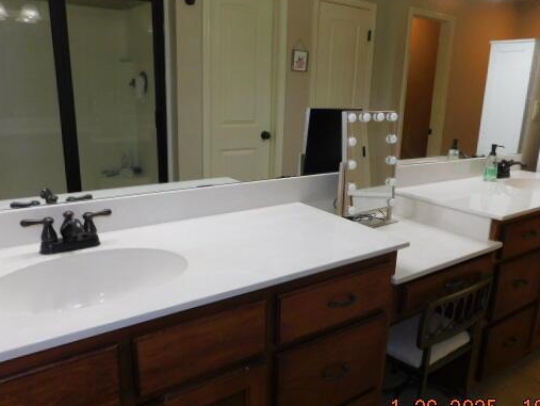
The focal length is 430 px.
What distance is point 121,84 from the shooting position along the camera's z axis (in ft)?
4.56

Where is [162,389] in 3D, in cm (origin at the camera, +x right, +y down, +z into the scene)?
(-24, 42, 97)

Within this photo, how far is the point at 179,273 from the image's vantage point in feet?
3.96

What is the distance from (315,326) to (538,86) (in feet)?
8.40

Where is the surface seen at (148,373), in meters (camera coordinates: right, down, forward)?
(-0.26, 0.37, 0.94)

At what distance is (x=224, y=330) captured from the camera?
1.03m

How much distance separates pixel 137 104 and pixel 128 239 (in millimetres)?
438

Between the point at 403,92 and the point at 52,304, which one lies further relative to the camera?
the point at 403,92

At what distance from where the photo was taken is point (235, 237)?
136 centimetres

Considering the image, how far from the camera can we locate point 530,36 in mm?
2638

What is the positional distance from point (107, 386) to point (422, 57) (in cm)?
196

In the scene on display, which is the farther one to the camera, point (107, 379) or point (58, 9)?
point (58, 9)

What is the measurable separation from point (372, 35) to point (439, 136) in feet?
2.42

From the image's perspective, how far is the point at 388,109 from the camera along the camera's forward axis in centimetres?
199

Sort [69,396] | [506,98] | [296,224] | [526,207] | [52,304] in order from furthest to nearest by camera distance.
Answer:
[506,98]
[526,207]
[296,224]
[52,304]
[69,396]

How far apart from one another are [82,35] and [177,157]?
465 mm

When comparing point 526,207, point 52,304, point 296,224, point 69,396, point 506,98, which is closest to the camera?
point 69,396

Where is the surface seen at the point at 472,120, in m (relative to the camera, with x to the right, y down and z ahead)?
(1.16, -0.47, 2.44)

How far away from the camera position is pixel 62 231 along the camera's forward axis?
4.03 feet

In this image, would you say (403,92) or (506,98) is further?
(506,98)

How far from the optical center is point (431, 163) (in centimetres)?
227

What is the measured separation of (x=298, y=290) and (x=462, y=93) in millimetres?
1771

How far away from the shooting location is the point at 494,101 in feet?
8.43
